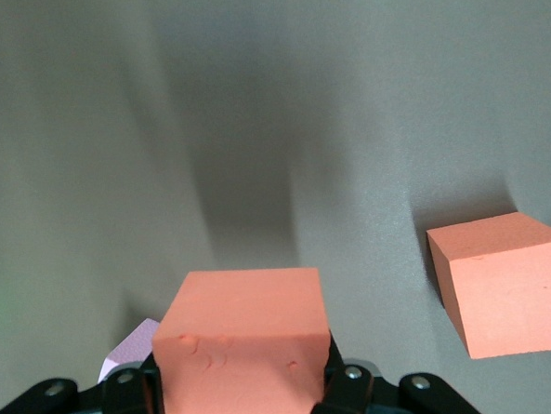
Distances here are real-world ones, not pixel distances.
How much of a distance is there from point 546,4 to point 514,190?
0.363 ft

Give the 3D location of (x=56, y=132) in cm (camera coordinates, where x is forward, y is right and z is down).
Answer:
(28.9, -17.8, -6.0)

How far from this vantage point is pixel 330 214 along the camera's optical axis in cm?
25.9

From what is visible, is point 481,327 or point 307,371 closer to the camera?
point 307,371

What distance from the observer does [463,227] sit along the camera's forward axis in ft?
0.777

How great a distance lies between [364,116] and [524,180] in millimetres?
111

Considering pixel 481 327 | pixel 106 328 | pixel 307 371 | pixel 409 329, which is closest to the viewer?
pixel 307 371

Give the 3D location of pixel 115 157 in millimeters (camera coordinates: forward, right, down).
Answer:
(282, -126, -39)

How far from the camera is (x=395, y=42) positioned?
0.229 meters

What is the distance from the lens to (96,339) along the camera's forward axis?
32.2cm

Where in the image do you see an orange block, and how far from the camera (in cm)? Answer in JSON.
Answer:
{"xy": [244, 345], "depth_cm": 11.6}

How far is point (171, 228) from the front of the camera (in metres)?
0.286

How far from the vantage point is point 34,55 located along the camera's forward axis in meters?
0.278

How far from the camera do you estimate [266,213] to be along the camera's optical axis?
10.57 inches

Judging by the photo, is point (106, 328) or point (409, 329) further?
point (106, 328)

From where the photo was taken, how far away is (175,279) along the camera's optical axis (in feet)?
0.966

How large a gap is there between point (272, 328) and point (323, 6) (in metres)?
0.208

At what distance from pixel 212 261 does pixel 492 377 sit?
226 mm
